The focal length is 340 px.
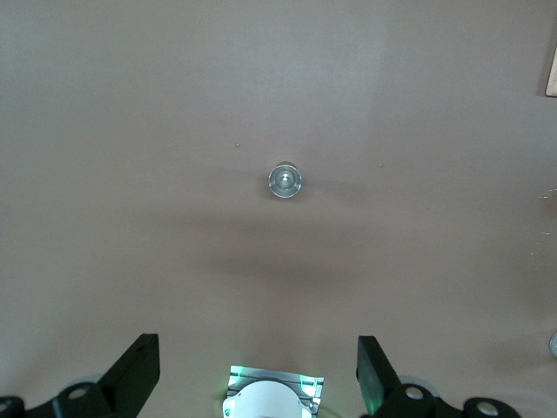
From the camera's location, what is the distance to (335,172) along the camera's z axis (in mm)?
599

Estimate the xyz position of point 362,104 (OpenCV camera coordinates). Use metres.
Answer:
(0.137, -0.183, 0.569)

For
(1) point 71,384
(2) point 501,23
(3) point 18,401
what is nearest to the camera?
(3) point 18,401

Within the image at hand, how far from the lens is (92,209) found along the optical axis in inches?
24.39

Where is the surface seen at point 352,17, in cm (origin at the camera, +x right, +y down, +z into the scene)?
(11.3, -31.1, 53.5)

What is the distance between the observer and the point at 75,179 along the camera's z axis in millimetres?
606

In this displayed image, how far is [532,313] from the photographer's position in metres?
0.663

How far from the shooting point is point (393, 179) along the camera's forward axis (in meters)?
0.600

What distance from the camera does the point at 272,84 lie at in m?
0.562

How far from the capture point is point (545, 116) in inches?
22.39

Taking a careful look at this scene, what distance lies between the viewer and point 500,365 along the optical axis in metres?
0.694

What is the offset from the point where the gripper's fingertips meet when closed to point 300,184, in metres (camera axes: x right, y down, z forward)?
(0.044, -0.112, 0.435)

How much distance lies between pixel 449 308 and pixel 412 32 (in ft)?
1.675

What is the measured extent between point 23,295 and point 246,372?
0.473 m

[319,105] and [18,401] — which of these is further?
[319,105]

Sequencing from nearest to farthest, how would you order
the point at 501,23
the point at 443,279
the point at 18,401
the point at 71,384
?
the point at 18,401
the point at 501,23
the point at 443,279
the point at 71,384

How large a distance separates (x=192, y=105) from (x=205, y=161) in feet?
0.315

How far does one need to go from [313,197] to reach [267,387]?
15.65 inches

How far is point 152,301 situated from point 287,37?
54.4 centimetres

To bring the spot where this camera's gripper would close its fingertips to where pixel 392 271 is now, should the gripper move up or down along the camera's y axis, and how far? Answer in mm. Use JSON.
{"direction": "down", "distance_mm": 50}

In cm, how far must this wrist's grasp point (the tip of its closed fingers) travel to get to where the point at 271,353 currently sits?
57.6

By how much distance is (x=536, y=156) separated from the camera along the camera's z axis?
0.585m

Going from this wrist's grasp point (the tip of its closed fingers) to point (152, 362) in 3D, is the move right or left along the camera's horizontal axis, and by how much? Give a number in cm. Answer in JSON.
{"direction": "left", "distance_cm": 4.6}

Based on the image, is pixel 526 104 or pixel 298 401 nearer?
pixel 526 104

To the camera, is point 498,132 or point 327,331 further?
point 327,331

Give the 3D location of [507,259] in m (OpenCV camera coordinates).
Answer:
(0.430, 0.090, 0.636)

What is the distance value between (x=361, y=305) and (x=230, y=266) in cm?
26.9
